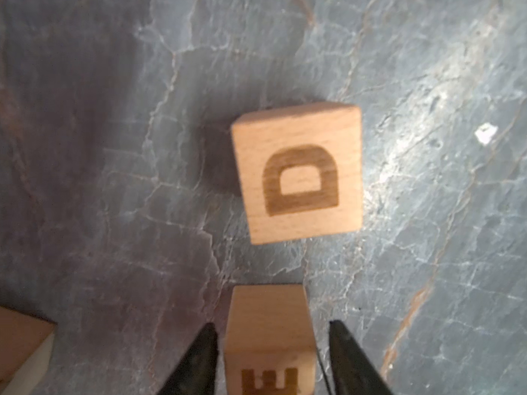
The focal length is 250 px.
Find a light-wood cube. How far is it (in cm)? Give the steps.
Location: (297, 147)
Endpoints: (240, 180), (361, 163)
Size in pixels = sqrt((361 - 240)^2 + (180 - 163)^2) = 122 px
Actual size: about 3.0 cm
Depth = focal length * actual size / size in pixels = 250 * 3.0 / 122 = 6.1 cm
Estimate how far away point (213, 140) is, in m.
0.088
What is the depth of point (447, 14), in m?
0.078
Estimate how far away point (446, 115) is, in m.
0.087
